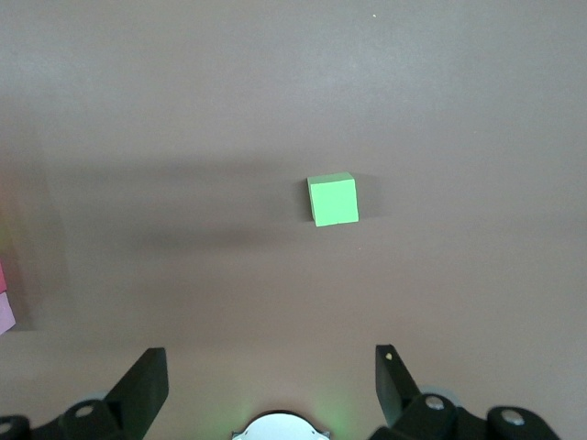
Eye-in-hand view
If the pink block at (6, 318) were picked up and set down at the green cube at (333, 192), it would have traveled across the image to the right.
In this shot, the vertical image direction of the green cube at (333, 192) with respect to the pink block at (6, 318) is up.
